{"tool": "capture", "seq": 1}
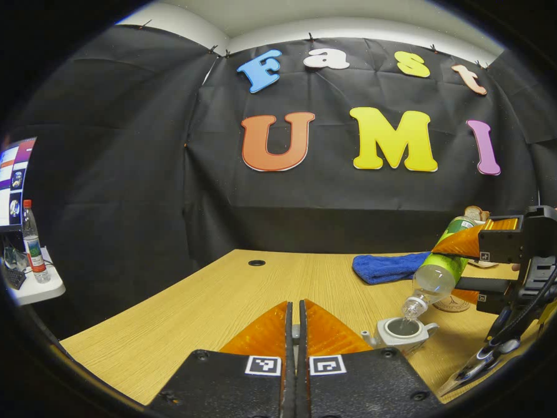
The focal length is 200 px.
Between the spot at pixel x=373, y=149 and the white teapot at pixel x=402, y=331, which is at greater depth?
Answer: spot at pixel x=373, y=149
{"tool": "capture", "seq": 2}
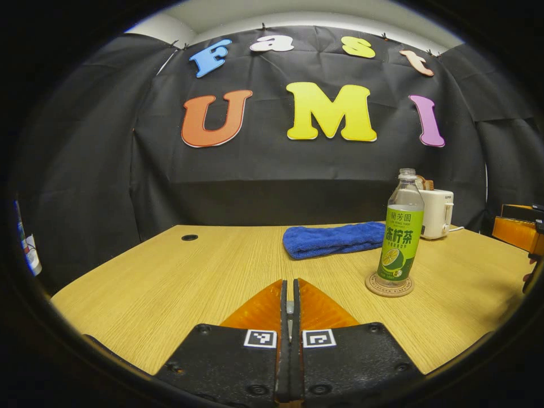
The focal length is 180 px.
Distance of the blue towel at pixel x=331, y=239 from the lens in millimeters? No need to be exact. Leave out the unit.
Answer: 386
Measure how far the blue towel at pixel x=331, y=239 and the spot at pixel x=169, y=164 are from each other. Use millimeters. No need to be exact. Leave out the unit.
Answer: 672
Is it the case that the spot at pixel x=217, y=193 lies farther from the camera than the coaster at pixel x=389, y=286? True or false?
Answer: True
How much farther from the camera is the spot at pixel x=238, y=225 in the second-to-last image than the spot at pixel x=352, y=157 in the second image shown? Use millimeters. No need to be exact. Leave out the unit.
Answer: 194
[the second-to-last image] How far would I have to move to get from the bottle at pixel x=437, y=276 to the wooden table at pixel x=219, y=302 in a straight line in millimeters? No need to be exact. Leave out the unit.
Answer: 353
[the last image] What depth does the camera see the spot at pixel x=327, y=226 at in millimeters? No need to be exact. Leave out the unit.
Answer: 601
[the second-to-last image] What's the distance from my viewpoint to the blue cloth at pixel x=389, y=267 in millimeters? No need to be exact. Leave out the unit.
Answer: 409
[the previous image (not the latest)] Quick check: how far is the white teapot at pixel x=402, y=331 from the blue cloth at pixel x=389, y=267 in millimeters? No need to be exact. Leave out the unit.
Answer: 291
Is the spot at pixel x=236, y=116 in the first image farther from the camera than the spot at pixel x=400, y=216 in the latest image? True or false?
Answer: True
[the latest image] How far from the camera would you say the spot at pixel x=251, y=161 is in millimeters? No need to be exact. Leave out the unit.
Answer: 625
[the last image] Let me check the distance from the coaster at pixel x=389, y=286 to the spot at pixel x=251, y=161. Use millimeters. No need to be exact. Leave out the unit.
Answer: 580
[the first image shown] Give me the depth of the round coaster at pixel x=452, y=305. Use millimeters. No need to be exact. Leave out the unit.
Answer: 218
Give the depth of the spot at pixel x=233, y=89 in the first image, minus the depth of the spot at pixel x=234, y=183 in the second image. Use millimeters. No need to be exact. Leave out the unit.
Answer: 180
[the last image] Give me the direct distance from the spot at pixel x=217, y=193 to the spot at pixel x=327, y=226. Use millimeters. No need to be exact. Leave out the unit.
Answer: 417
